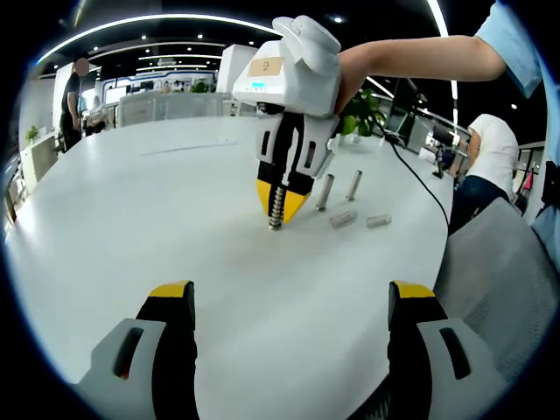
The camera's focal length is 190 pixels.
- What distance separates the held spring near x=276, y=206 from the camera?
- 0.21 meters
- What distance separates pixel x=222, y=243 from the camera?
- 0.20 meters
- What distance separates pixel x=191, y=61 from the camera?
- 4.32 meters
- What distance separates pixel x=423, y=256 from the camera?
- 0.23 meters
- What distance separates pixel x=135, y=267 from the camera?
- 0.13 meters
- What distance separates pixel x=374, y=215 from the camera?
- 0.31 meters
